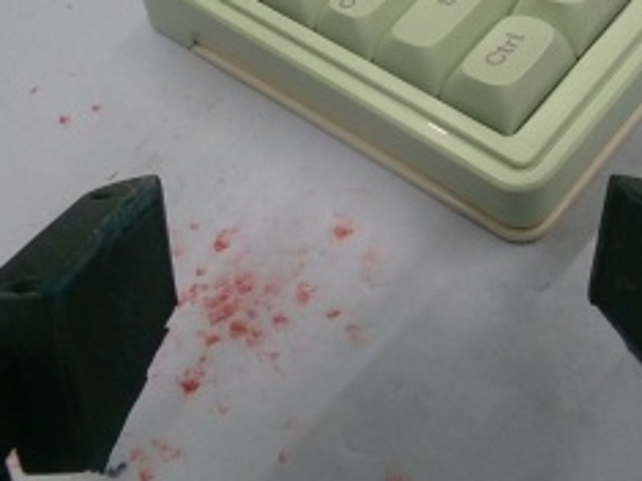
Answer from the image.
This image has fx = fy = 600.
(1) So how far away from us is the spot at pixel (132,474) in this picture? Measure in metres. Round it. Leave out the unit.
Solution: 0.13
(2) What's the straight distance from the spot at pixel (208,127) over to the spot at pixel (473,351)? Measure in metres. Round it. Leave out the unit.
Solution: 0.10
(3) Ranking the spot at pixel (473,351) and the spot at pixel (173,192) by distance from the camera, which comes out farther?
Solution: spot at pixel (173,192)
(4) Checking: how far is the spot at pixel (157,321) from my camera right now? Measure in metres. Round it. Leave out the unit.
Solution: 0.10
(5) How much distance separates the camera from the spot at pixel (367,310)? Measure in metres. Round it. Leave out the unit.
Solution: 0.13
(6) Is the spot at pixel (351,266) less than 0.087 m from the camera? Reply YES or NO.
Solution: NO
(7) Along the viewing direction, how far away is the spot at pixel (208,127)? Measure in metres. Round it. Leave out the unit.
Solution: 0.17
